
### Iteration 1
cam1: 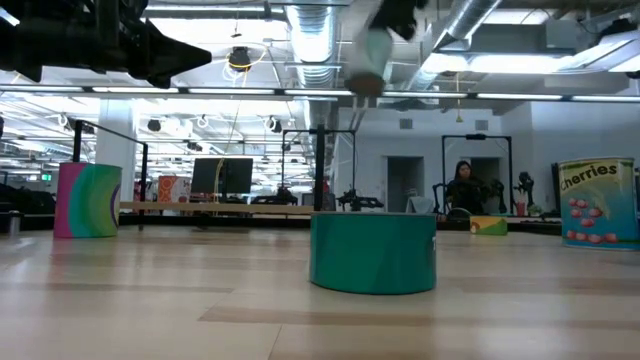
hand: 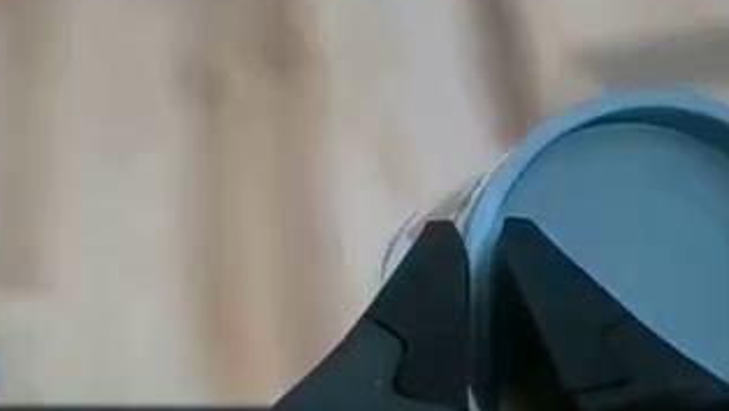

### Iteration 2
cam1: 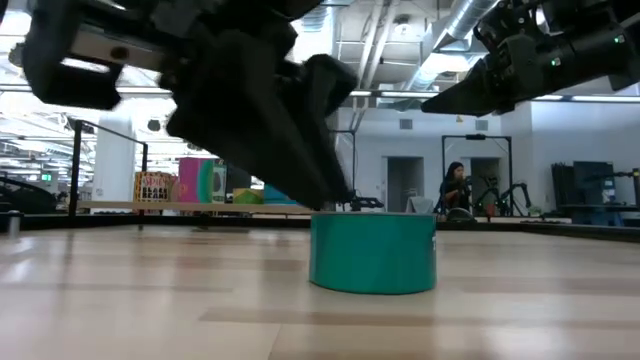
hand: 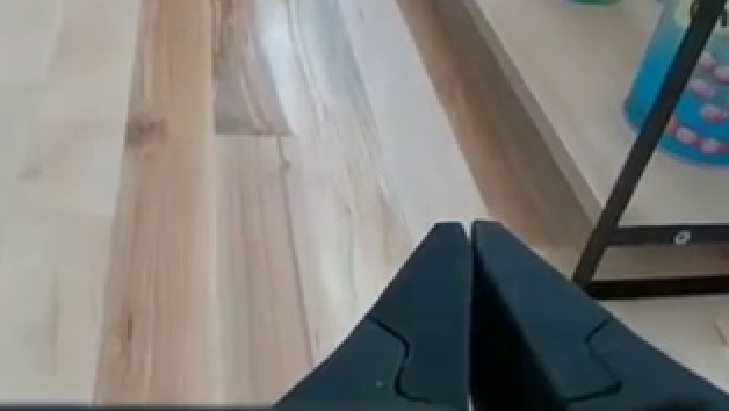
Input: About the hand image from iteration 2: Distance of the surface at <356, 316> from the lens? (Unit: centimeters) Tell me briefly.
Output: Roughly 31.7 cm from the viewpoint.
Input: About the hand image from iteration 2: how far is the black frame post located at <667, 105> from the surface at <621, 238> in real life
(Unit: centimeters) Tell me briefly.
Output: About 6.9 cm, straight-line.
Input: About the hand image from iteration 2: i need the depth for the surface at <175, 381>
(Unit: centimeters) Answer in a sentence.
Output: The camera is 28.2 cm from the surface at <175, 381>.
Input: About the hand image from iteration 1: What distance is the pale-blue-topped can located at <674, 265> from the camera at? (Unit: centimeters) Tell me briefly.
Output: Depth: 11.4 cm.
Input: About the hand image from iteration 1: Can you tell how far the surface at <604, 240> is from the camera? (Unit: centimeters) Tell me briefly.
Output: 11.3 cm or so.
